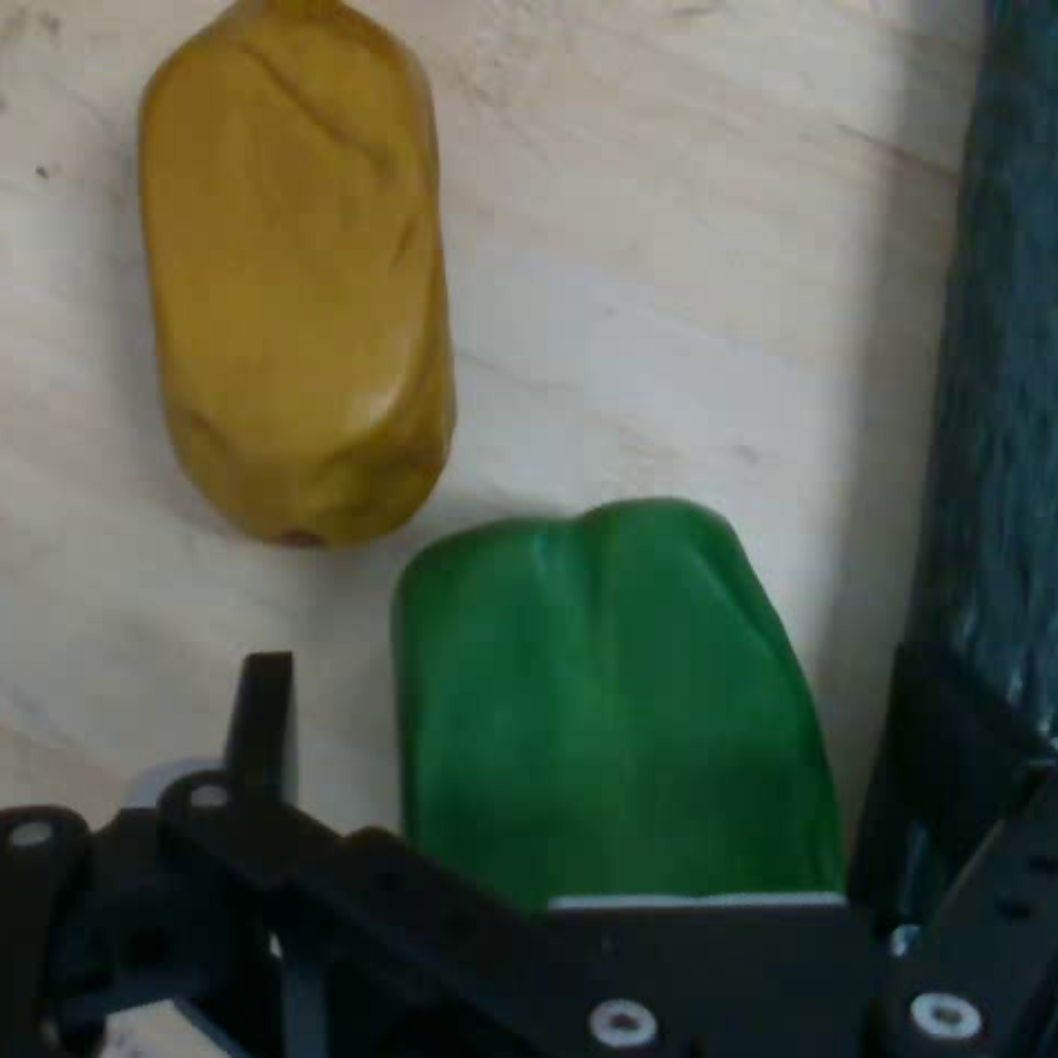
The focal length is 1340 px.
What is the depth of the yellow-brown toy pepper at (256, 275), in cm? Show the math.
Physical span ≈ 4.4 cm
Edge pixels: (151, 283), (444, 263)
Span in the image = sqrt((444 - 151)^2 + (283 - 263)^2) = 294 px
Depth = focal length * physical span / span in the image = 1340 * 4.4 / 294 = 20.1 cm
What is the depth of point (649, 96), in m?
0.258
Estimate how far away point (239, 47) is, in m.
0.205
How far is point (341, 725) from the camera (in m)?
0.235
